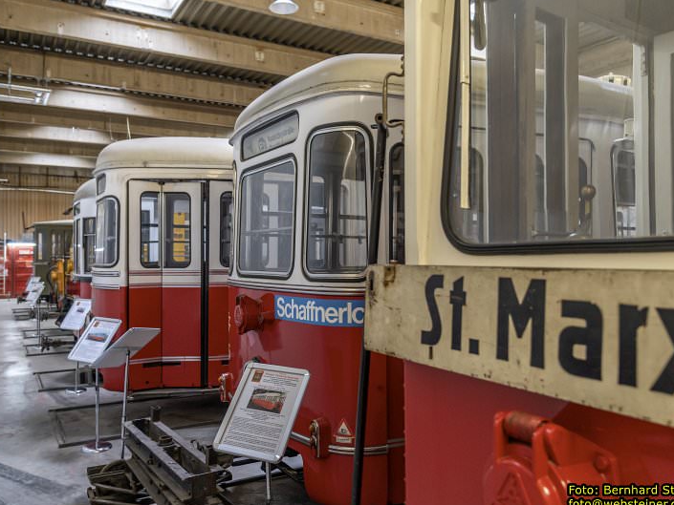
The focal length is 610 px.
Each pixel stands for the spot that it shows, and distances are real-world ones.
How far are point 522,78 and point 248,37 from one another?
28.7 feet

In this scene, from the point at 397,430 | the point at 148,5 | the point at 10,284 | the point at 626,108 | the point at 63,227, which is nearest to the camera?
the point at 626,108

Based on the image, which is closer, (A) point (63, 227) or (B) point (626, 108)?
(B) point (626, 108)

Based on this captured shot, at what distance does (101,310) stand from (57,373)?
10.8 feet

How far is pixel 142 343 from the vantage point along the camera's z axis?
15.4ft

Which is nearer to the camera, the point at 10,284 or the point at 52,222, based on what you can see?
the point at 52,222

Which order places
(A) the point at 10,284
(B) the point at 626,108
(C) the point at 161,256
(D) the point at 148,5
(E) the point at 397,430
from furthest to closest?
(A) the point at 10,284, (D) the point at 148,5, (C) the point at 161,256, (E) the point at 397,430, (B) the point at 626,108

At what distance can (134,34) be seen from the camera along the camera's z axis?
8565 millimetres

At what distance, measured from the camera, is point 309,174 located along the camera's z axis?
3403 mm

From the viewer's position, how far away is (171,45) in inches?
347

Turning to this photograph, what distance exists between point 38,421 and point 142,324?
152 cm

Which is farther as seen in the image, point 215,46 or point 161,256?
point 215,46

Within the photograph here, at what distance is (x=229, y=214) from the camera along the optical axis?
6303mm

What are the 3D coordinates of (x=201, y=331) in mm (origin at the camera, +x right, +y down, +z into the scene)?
(-1408, 821, 6282)

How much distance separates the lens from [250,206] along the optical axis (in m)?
4.16

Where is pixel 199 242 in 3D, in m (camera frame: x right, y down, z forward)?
(-1.42, -0.10, 6.25)

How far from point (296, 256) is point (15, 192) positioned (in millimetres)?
26718

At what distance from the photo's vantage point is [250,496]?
166 inches

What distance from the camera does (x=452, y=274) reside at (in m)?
1.41

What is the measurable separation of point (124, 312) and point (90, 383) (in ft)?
6.90

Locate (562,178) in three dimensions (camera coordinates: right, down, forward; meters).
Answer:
(0.54, -0.18, 1.46)

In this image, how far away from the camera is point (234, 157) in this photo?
436 centimetres

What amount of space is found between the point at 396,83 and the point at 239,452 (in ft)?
6.74
